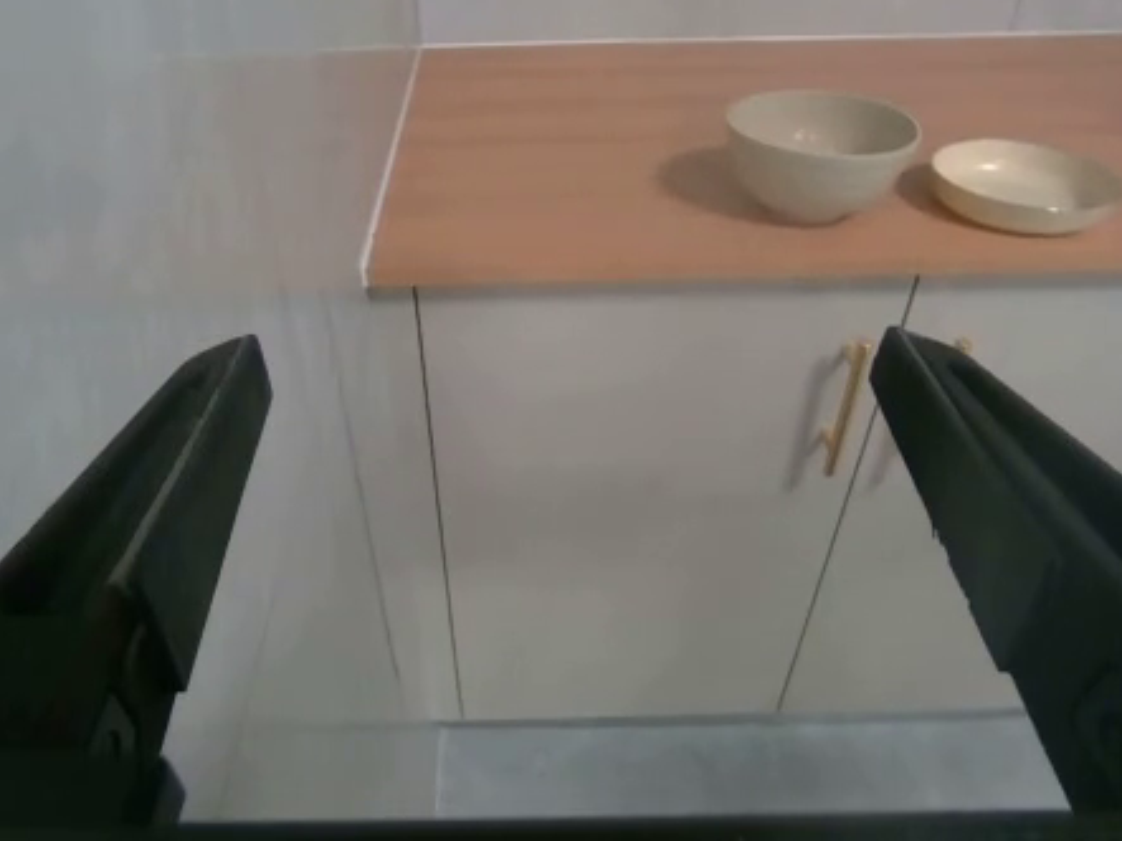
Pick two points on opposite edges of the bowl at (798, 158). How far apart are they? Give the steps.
Physical size ≈ 12.2 cm
Opposite edges: (733, 158), (910, 158)
Apparent size = 910 − 733 = 177 px
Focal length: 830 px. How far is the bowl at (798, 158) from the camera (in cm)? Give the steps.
Depth = focal length × physical size / apparent size = 830 × 12.2 / 177 = 57.2 cm
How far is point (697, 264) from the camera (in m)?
0.57
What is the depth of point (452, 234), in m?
0.60
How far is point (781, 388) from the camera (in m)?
0.66
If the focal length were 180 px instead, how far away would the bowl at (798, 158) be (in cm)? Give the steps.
Depth = focal length × physical size / apparent size = 180 × 12.2 / 177 = 12.4 cm
